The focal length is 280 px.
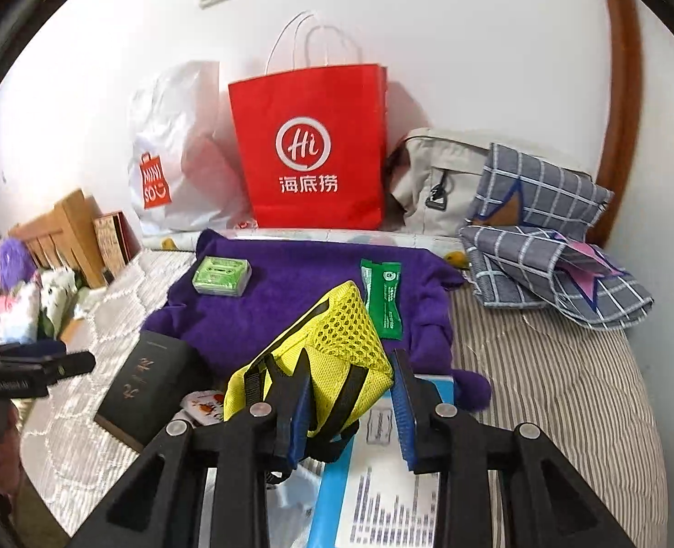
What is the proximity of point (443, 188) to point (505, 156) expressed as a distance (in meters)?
0.11

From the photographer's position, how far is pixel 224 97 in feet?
1.40

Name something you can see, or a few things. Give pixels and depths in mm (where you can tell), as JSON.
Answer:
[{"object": "yellow mesh pouch", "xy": [330, 340]}, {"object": "beige bag", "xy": [432, 180], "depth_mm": 396}]

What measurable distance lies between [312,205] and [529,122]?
1.434 feet

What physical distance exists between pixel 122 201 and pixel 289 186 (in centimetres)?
62.9

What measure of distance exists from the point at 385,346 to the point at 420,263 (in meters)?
0.12

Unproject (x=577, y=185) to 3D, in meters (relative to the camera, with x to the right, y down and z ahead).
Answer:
(0.357, -0.139, 0.293)

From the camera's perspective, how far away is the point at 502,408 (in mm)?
218

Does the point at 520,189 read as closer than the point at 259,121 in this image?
Yes

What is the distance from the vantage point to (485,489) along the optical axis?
42mm

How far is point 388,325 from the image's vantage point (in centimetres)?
30.2

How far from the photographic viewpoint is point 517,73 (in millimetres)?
328

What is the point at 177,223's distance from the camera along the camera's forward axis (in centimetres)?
45.0

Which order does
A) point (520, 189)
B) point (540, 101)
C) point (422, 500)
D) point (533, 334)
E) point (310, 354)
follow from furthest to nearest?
point (540, 101) > point (520, 189) > point (533, 334) > point (422, 500) > point (310, 354)

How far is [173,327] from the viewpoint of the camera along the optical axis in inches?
12.17

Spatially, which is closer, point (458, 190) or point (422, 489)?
point (422, 489)

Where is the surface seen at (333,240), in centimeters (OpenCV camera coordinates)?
(-0.5, -4.7, 39.4)

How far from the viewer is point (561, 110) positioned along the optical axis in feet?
1.11
